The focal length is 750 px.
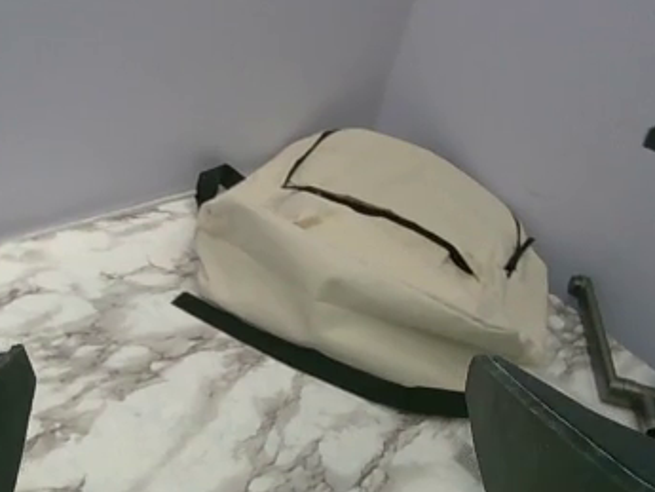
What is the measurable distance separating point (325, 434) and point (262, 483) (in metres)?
0.081

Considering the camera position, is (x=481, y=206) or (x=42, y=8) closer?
(x=42, y=8)

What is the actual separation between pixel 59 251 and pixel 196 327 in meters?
0.168

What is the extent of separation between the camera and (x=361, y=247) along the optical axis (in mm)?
750

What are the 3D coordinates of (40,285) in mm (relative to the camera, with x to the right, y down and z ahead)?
(-275, 38, 695)

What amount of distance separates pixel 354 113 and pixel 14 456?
3.074 ft

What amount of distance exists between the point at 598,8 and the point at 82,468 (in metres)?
0.701

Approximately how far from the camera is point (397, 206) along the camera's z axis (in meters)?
0.900

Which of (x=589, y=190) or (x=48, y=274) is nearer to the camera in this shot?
(x=48, y=274)

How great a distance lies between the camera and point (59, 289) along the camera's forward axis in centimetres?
69.9

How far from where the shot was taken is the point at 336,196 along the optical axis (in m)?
0.880

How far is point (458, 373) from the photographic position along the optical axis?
0.708 metres

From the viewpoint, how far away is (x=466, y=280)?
0.804 meters

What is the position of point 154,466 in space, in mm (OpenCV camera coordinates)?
(-136, 173, 570)

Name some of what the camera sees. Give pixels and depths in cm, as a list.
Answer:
- backpack (371,261): 73.6 cm
- thin grey bars (600,358): 80.8 cm

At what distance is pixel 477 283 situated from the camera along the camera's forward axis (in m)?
0.807

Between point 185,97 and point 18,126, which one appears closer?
point 18,126

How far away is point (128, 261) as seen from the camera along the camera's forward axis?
758mm
